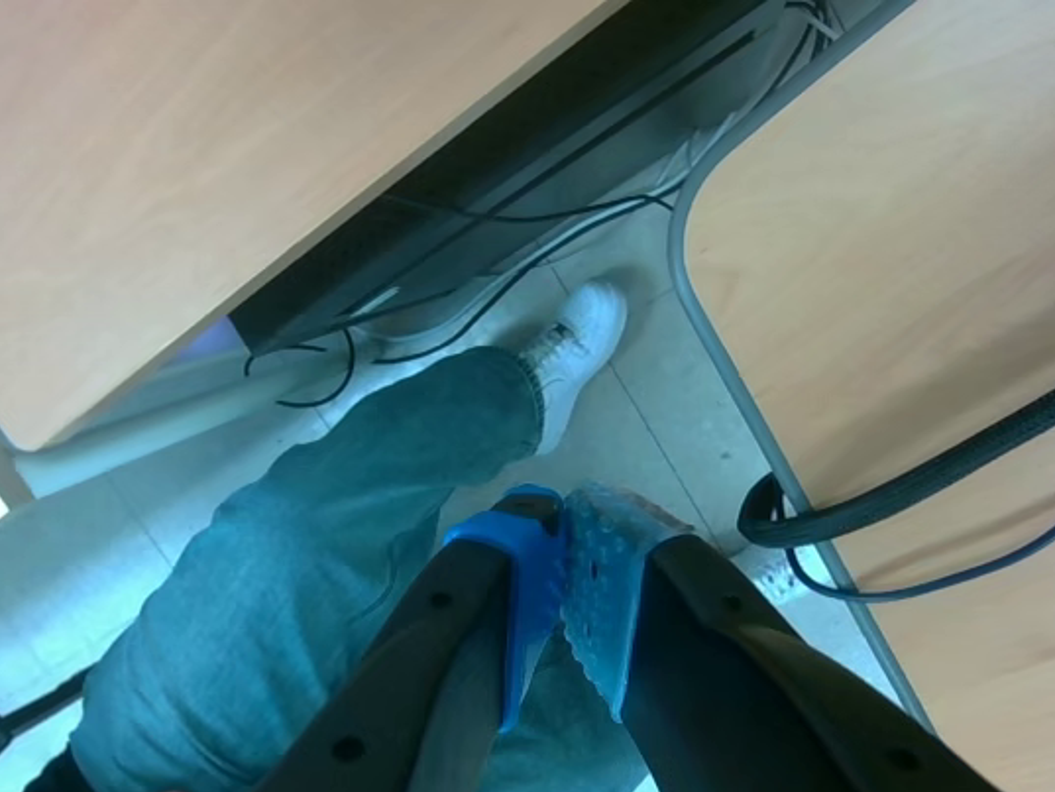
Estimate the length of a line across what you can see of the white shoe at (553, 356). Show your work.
Actual size: about 9.2 cm
Edges: (534, 344), (589, 379)
Size in the image = sqrt((589 - 534)^2 + (379 - 344)^2) = 65 px
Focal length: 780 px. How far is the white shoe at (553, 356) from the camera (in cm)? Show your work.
Depth = focal length * actual size / size in the image = 780 * 9.2 / 65 = 110.4 cm
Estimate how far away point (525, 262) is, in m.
1.128
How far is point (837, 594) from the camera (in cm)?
39.8
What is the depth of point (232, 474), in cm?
134.5
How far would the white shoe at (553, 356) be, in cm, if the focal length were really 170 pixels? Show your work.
Depth = focal length * actual size / size in the image = 170 * 9.2 / 65 = 24.1 cm
